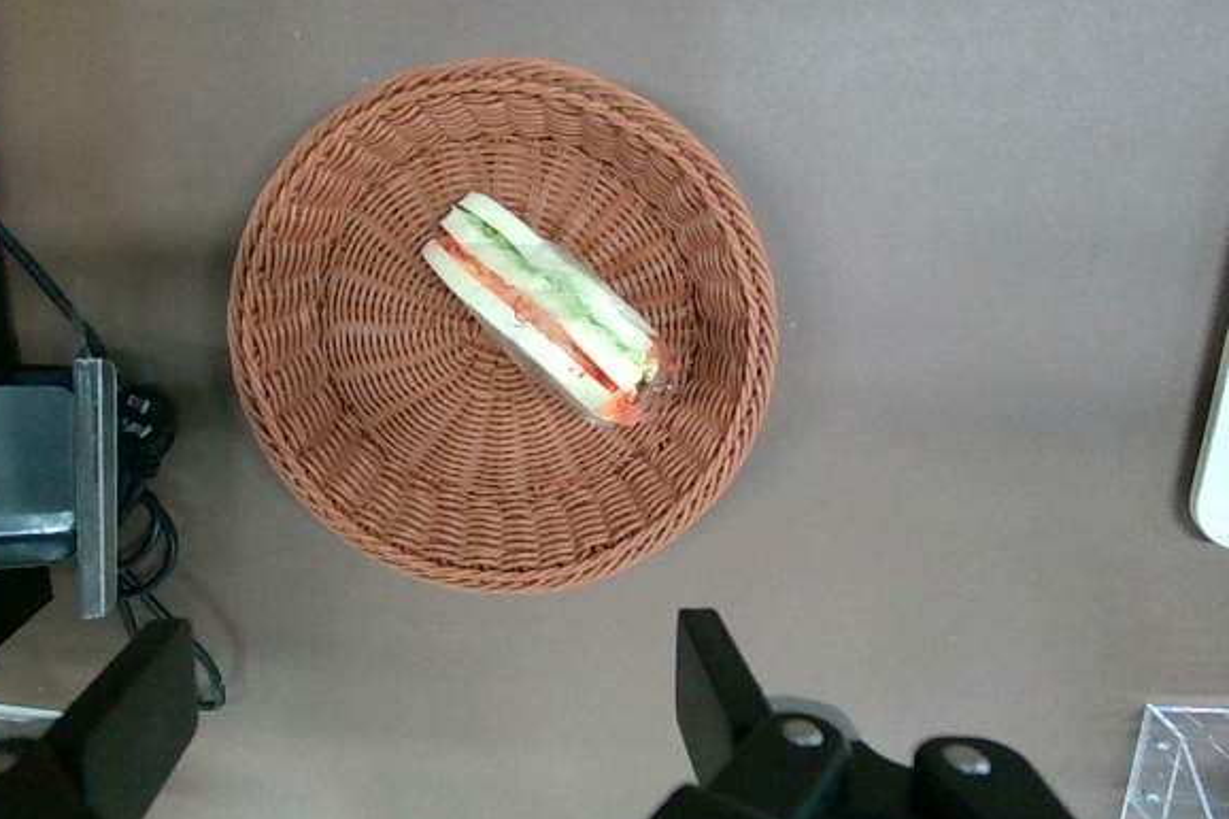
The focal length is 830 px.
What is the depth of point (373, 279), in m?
0.47
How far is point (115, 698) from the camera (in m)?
0.11
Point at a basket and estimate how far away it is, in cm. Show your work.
Pixel: (326, 437)
Endpoints: (228, 326), (777, 326)
Apparent size = 777 - 228 = 549 px
Physical size ≈ 29.2 cm
Distance from the camera = focal length · physical size / apparent size = 830 · 29.2 / 549 = 44.1 cm
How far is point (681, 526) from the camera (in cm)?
46.5
